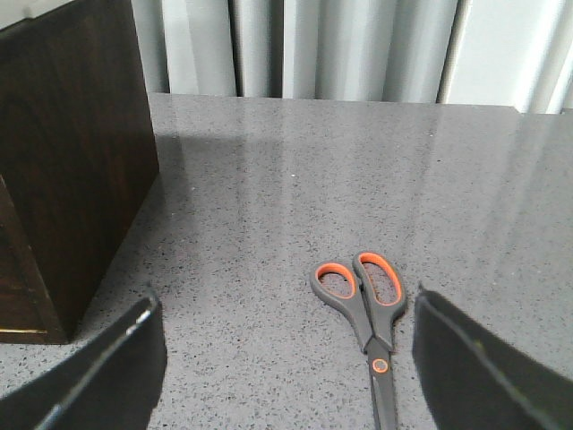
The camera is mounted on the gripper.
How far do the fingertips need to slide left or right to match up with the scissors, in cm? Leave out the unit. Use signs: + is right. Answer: 6.6
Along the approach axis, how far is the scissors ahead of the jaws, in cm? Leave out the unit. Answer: 19.2
